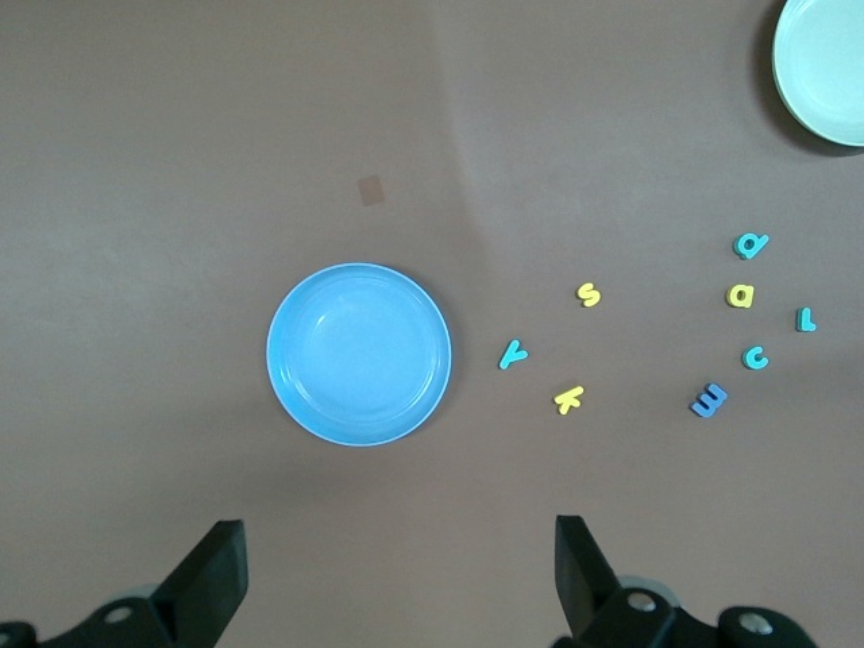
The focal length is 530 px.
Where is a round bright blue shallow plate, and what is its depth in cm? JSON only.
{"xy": [358, 340], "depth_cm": 57.7}
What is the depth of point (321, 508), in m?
0.60
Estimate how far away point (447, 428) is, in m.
0.59
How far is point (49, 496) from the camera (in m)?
0.60
